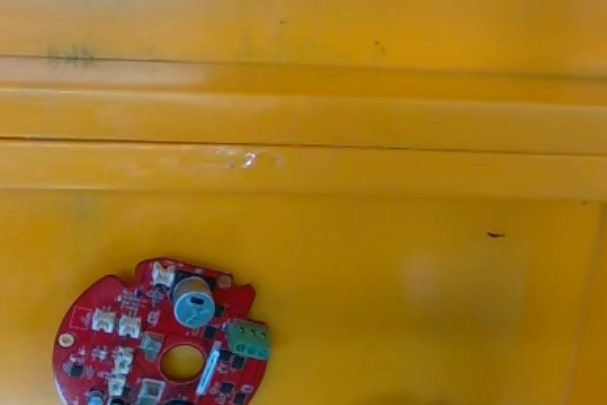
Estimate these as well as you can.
1. Any idea how wide the round red circuit board seen at 112,350 is? Tell me briefly.
The real width of the round red circuit board seen at 112,350 is roughly 9.1cm.
